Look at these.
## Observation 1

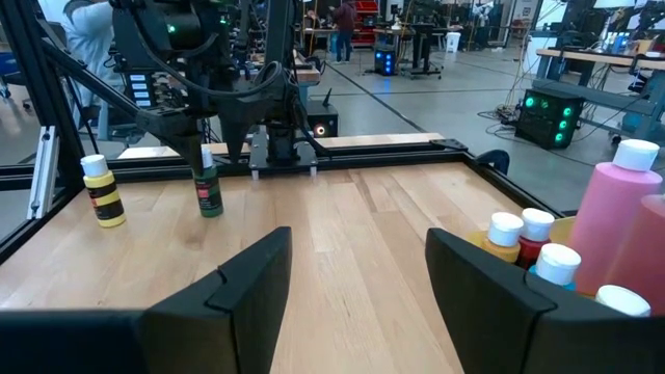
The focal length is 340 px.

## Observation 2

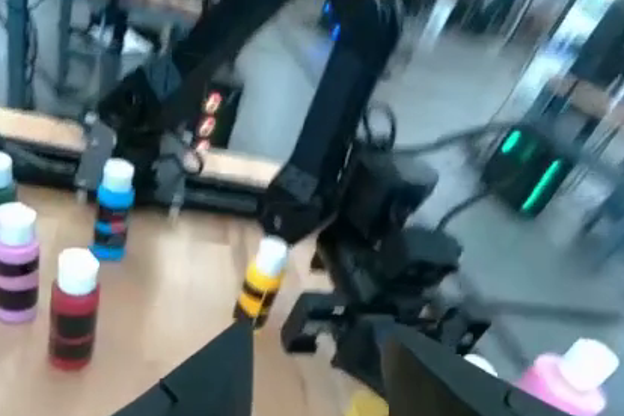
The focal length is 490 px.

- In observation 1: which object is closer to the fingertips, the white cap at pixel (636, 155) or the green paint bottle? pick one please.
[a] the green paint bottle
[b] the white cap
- b
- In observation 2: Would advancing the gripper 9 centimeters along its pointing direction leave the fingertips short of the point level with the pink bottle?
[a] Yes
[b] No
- a
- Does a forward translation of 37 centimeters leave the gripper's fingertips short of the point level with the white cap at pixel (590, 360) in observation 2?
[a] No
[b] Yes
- a
